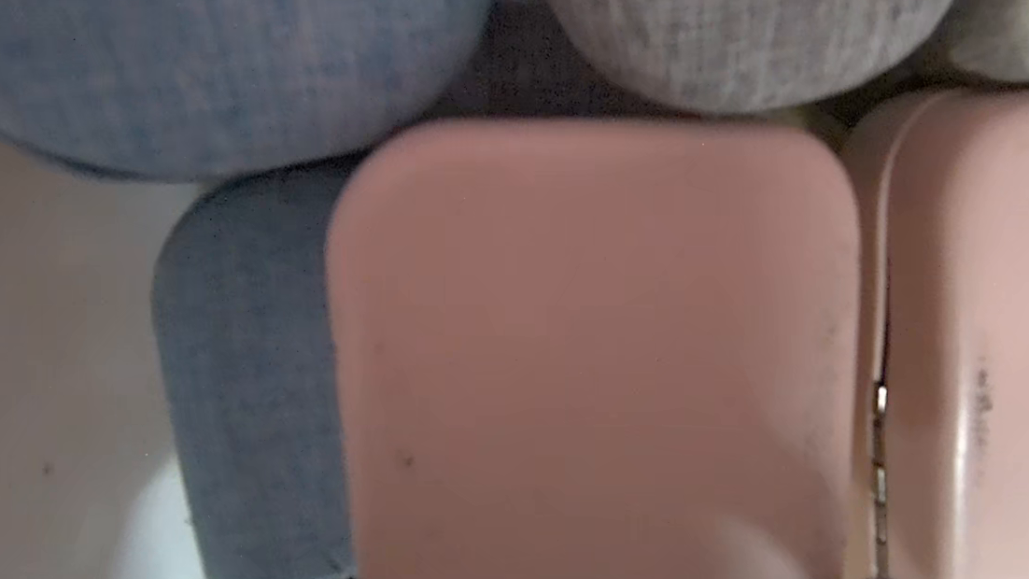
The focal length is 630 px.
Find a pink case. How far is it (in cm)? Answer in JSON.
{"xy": [591, 289], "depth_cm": 7.1}
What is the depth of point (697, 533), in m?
0.078
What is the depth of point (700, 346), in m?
0.075
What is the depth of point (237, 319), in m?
0.096
